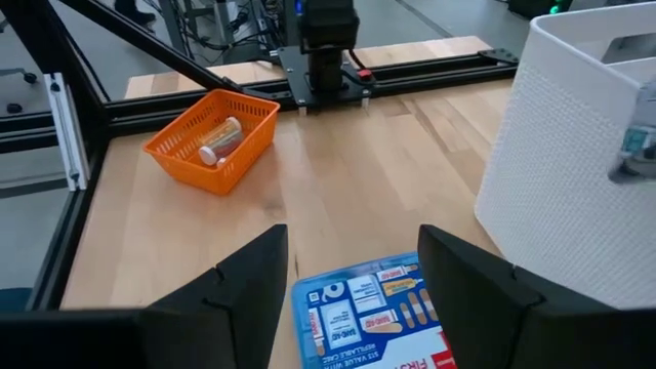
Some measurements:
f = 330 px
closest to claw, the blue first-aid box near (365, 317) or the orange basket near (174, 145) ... The blue first-aid box.
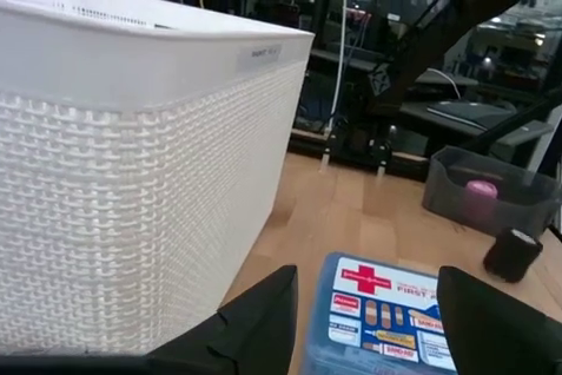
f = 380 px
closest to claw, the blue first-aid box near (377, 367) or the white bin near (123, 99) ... The white bin.
